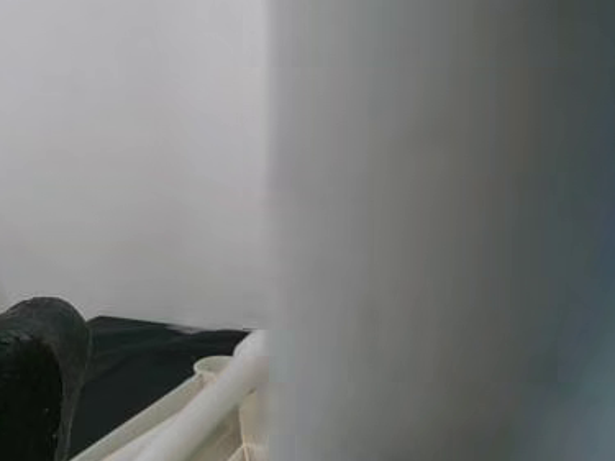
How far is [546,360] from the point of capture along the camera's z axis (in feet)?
0.184

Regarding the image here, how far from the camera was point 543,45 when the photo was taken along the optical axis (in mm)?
57

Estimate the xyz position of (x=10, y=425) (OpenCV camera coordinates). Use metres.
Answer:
(-0.032, 0.021, 0.070)

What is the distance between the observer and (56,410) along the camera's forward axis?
0.081 m

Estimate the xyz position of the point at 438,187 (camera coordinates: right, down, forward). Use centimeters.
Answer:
(1.2, -0.4, 6.3)

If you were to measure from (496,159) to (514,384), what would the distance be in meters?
0.019

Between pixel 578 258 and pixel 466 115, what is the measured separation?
0.015 metres

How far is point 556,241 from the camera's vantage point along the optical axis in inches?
2.12

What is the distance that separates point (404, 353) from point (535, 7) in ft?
0.100

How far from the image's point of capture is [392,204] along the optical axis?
65 millimetres

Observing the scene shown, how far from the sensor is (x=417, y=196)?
0.209 ft

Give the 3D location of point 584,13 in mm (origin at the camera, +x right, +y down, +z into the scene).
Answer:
(22, -17, 56)

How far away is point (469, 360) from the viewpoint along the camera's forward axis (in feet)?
0.187

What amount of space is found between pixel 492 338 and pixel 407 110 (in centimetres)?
2.2

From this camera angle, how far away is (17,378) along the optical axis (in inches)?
2.91

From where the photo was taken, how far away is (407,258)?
63 millimetres
